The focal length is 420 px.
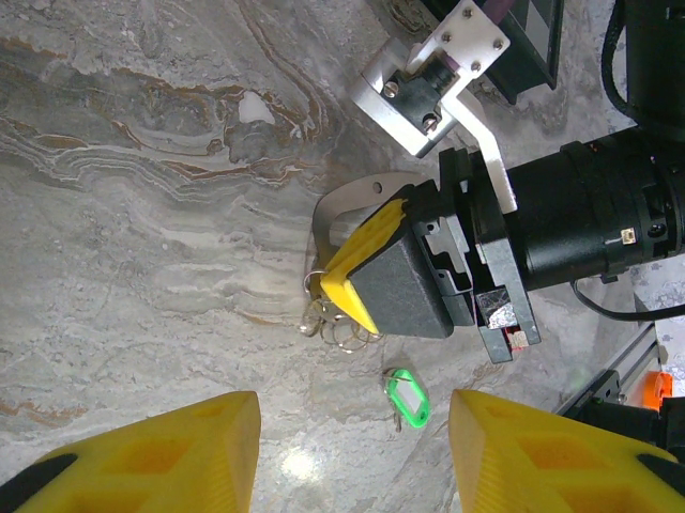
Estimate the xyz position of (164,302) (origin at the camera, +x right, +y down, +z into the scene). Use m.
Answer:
(-0.082, 0.021, 0.188)

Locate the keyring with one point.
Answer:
(335,323)

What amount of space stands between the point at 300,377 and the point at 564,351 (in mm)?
341

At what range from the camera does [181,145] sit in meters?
0.20

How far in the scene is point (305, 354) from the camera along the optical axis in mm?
234

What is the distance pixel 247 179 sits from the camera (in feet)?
0.72

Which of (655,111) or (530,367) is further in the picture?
(530,367)

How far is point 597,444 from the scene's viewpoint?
0.07 metres

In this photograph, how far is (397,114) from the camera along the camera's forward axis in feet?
0.51

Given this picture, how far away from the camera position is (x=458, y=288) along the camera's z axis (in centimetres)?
19.1

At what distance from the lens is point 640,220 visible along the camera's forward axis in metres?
0.16

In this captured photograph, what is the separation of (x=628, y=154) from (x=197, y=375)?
20.7 cm

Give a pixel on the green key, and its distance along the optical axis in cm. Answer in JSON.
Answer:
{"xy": [408, 392], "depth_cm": 28.2}

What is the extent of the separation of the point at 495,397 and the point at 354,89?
4.62 inches

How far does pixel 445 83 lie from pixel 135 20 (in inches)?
5.76

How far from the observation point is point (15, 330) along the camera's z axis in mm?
153

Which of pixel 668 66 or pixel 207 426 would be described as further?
pixel 668 66

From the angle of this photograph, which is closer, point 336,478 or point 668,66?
point 668,66

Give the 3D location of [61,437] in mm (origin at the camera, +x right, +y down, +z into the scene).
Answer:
(-110, 69, 159)
